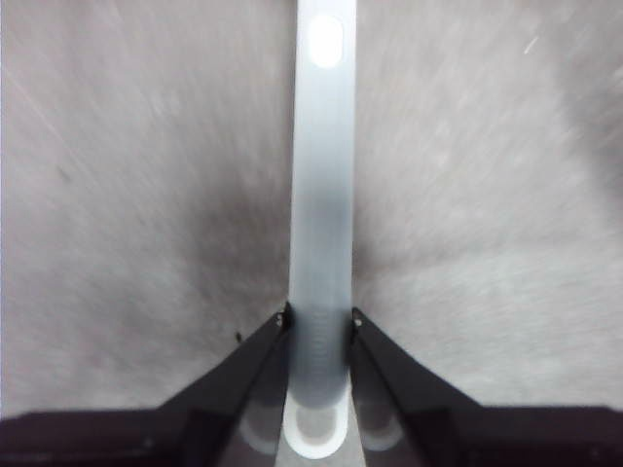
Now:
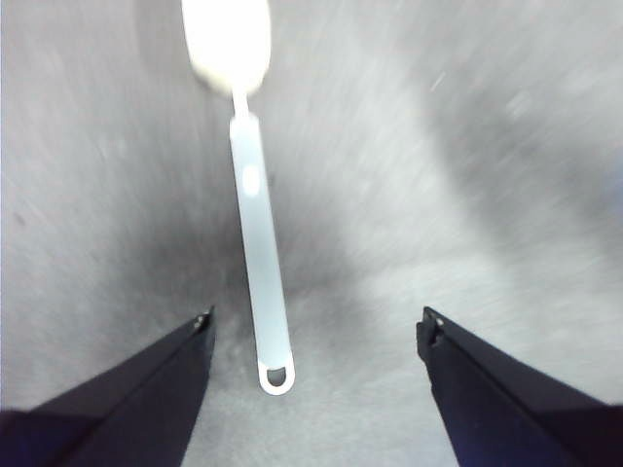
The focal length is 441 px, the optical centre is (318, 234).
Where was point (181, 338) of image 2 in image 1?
on the gripper
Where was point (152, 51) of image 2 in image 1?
[213, 5]
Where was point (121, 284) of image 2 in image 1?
[165, 251]
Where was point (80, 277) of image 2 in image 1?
[123, 241]
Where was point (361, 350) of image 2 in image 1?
[433, 346]
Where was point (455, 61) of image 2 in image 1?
[554, 22]
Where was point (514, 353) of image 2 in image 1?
[622, 365]
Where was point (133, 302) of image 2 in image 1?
[178, 271]
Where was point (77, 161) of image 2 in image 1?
[128, 117]
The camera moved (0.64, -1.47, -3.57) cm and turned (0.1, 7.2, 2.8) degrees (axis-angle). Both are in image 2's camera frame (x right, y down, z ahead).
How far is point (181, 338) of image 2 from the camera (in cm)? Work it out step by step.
In image 1: it moves with the camera, so can't triangulate
Estimated depth ≈ 11.0 cm
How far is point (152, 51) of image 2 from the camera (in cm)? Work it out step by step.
In image 1: (213, 5)
Lens distortion: small
Without the rotation = (213, 5) rotated by (-0.1, -7.2, -2.8) degrees = (141, 4)
Parallax in y = 4 − 51 = -47 px
Pixels from centre = 4 − 234 = -230 px
Depth = (focal length × move down − pixels from centre × move ahead) / parallax = (441 × (-1.47) − (-230) × (-3.57)) / (-47) = (-648.27 − 821.1) / (-47) = -1469.37 / (-47) = 31.3 cm
